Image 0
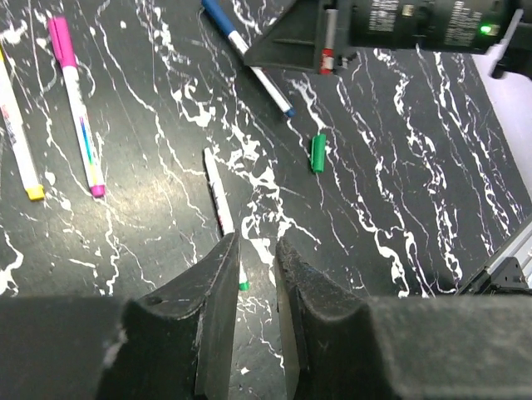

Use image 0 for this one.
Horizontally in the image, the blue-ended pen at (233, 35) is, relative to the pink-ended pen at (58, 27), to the right.
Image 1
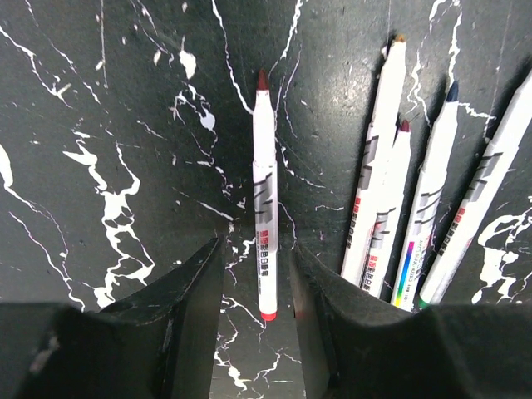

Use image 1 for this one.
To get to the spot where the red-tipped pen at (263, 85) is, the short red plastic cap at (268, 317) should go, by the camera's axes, 4 millimeters to the left, 108 millimeters up and 69 millimeters back.
